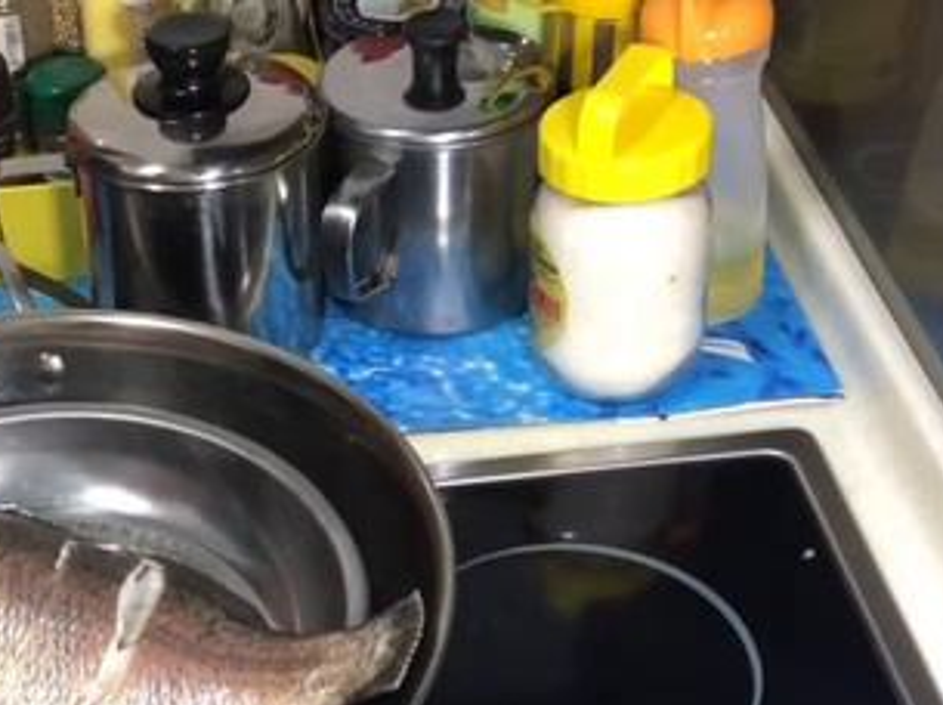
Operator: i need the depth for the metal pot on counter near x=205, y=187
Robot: 1352 millimeters
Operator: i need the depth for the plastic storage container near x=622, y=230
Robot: 1317 millimeters
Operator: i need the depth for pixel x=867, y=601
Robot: 1260 millimeters
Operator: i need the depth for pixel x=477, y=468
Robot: 1361 millimeters
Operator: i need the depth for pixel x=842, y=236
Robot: 1443 millimeters
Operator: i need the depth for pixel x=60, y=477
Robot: 1368 millimeters
